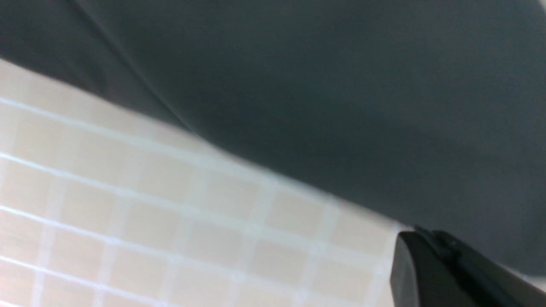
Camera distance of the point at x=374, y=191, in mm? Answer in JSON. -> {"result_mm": 247}
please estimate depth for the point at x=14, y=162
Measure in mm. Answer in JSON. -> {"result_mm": 265}
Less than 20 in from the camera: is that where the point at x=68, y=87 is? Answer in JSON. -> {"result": true}
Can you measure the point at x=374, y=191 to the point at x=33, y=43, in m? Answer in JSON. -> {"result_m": 0.238}
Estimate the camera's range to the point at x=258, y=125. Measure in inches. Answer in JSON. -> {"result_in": 9.6}
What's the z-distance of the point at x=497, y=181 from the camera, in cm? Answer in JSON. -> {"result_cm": 23.8}
